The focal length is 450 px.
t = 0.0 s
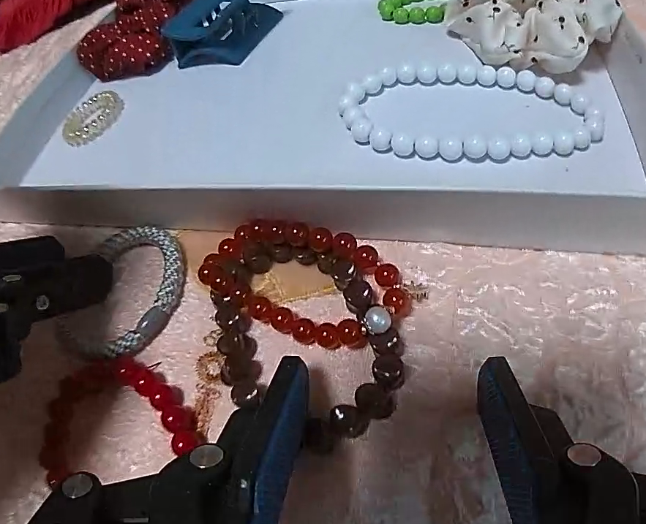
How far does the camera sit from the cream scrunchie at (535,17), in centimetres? about 17.1 cm
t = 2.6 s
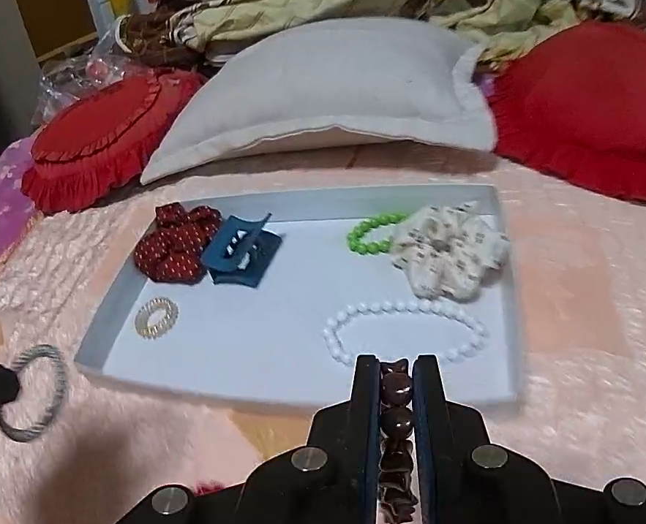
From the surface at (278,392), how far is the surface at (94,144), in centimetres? about 45.7 cm
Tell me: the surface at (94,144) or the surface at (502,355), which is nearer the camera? the surface at (502,355)
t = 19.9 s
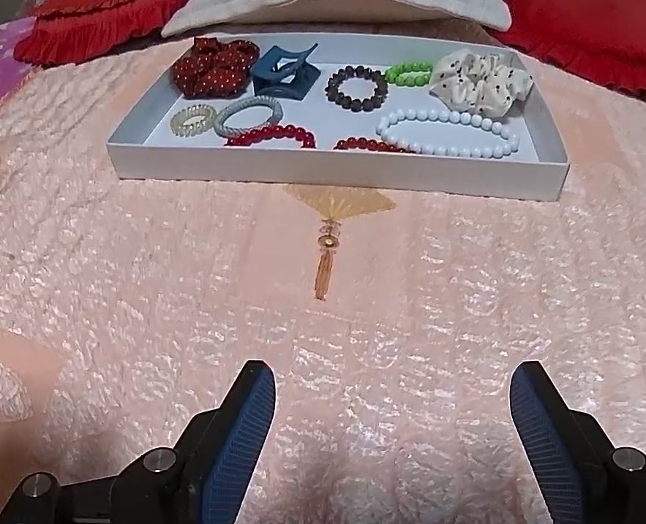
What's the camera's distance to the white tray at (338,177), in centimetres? about 29.9 cm
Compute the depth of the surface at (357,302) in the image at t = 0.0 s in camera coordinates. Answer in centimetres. about 13.8 cm
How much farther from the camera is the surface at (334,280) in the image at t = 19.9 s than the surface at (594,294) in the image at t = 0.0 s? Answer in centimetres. 12.7 cm
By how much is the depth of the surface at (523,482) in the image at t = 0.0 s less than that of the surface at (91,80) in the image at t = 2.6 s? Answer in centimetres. 86.5 cm
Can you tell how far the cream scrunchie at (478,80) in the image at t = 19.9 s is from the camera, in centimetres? about 36.4 cm
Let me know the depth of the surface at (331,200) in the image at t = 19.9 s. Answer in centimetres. about 29.6 cm
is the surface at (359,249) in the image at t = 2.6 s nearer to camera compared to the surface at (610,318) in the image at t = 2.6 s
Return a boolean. false
